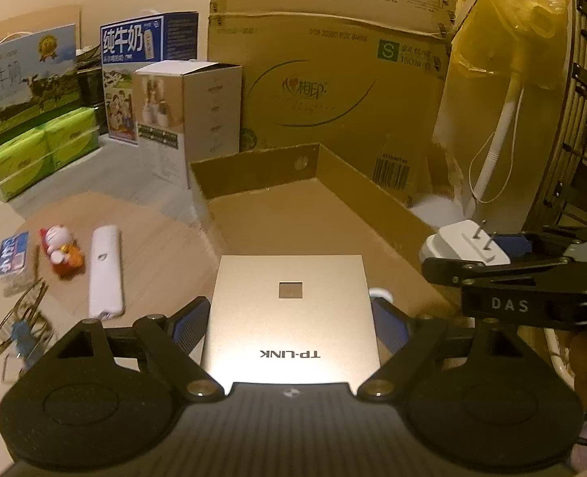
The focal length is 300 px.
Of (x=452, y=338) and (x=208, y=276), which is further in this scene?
(x=208, y=276)

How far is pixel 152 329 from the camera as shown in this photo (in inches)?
3.33

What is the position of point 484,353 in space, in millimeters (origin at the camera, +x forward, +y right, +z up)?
(66, 52, -32)

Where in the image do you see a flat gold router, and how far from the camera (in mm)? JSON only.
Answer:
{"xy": [291, 316], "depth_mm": 135}

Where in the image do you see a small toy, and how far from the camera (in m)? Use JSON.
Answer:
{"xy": [62, 251], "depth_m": 0.269}

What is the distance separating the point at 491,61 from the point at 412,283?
0.682m

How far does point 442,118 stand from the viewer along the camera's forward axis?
2.908 feet

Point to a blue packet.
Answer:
(13, 253)

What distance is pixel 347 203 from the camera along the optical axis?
1.448 ft

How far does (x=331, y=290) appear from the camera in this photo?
5.71 inches

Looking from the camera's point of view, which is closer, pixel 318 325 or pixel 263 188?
pixel 318 325

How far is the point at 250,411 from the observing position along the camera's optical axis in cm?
5.4

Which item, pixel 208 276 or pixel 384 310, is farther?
pixel 208 276

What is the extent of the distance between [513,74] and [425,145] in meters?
0.542

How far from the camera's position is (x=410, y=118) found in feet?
1.256

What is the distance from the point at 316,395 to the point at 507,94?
0.926 metres

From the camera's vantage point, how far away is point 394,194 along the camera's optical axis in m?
0.463

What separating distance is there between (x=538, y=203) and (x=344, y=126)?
0.721 m

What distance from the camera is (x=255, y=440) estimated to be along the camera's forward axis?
4.6cm

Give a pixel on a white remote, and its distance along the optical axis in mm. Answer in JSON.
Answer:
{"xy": [106, 271], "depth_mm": 281}

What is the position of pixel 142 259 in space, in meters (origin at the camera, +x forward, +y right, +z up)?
(0.321, -0.177, -0.025)
